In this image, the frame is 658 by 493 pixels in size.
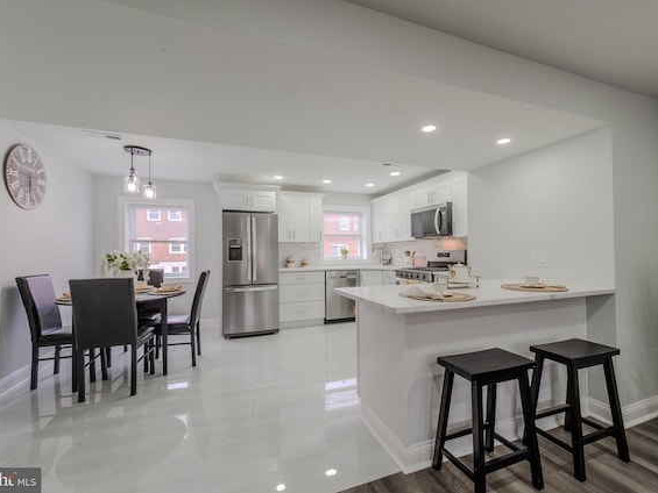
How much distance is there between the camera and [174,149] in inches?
137

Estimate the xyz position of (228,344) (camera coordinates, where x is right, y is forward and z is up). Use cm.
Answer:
(-139, 424, -137)

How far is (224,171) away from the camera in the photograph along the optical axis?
4.43m

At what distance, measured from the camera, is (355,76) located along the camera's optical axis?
1.53 metres

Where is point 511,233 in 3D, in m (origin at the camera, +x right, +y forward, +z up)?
(1.73, 2.84, 0.13)

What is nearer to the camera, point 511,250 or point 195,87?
point 195,87

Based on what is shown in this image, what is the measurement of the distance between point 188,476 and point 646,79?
3.86 m

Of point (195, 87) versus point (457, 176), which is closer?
point (195, 87)

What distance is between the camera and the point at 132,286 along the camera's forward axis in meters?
2.64

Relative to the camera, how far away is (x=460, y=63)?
1.63 m

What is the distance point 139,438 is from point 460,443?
82.6 inches

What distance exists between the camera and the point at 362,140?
7.91 ft

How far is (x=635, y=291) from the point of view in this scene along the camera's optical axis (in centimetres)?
219

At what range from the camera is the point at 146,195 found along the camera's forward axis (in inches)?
142

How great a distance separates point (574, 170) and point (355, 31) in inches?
80.4

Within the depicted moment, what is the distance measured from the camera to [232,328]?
179 inches

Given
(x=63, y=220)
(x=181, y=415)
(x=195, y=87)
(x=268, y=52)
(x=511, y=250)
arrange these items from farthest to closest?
(x=63, y=220) > (x=511, y=250) > (x=181, y=415) > (x=195, y=87) > (x=268, y=52)

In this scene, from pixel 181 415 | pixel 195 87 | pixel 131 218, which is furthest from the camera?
pixel 131 218

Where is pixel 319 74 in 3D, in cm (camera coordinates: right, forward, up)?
(-5, 152, 86)

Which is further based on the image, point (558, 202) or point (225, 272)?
point (225, 272)

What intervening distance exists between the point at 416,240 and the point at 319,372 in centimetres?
271

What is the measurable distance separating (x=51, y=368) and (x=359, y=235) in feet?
16.2

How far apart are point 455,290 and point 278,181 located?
372cm
